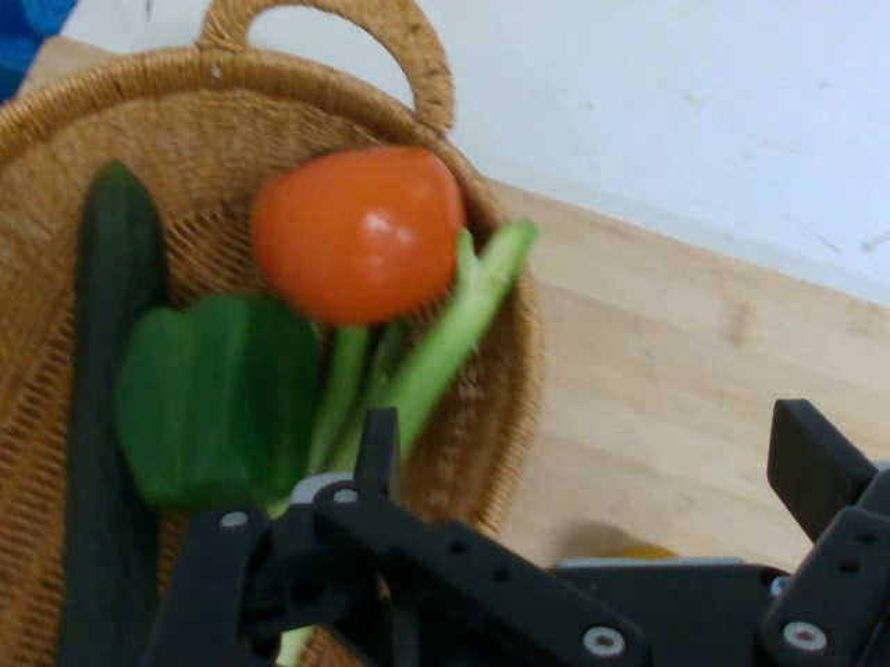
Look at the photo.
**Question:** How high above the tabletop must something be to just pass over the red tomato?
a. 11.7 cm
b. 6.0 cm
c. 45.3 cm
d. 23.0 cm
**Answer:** a

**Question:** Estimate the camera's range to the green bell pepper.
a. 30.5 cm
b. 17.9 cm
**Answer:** a

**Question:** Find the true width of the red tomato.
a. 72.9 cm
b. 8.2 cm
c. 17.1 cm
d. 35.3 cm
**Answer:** b

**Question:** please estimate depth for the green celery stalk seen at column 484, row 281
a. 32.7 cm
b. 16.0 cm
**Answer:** a

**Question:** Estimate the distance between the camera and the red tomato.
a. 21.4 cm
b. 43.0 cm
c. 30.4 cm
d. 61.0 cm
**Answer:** c

